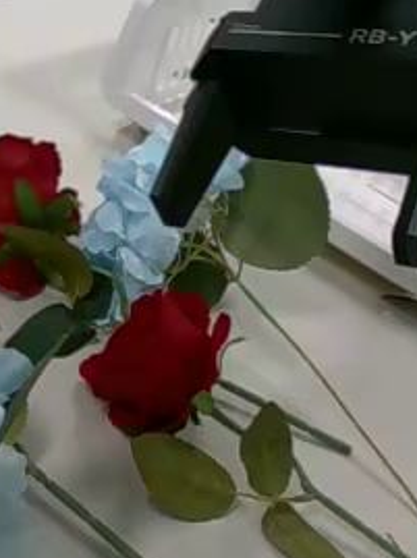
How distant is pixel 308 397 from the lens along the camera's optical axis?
54.6 centimetres

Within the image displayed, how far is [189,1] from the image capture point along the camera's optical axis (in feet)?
2.583

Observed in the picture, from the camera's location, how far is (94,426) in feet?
1.485

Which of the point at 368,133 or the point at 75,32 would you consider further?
the point at 75,32

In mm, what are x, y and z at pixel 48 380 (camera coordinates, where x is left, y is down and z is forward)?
(92, 59, 468)

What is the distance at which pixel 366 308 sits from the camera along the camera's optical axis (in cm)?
67.1

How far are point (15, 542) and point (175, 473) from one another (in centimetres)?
9.0

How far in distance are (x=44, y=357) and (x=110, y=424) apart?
14.0cm

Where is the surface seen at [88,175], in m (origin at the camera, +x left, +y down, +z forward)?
(0.098, -0.083, 0.672)

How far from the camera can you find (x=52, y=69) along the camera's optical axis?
810 mm

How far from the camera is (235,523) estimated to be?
43.2 cm

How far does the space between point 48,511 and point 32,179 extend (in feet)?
0.726

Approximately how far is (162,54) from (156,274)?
33.5 cm

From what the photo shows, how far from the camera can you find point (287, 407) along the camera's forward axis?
1.734 feet

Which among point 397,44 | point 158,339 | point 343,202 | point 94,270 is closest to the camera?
point 397,44

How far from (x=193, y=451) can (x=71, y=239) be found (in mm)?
181

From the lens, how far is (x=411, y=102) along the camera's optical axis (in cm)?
31.9

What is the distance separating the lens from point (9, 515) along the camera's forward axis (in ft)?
1.183

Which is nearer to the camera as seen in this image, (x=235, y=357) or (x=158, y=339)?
(x=158, y=339)

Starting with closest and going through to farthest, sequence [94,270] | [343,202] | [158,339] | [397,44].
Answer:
[397,44]
[158,339]
[94,270]
[343,202]

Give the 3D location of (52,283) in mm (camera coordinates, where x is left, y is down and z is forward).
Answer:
(101, 4, 531)

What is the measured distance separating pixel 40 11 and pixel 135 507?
2.172 ft

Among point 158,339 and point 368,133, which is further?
point 158,339
